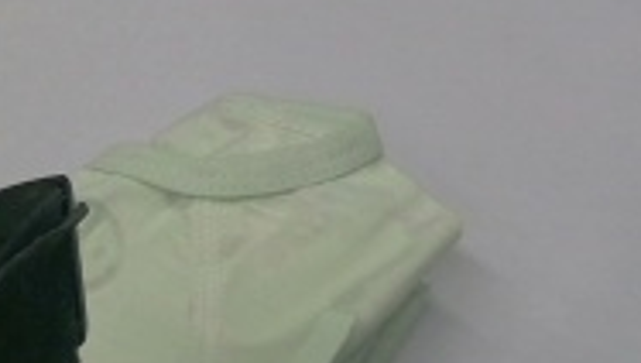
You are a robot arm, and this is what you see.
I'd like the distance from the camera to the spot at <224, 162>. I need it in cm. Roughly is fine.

18

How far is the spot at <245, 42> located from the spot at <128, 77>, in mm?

45

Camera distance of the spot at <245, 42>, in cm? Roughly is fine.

28

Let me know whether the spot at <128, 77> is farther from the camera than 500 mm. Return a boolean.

False

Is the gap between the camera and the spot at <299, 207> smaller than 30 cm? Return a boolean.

True

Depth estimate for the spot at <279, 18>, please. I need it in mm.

289

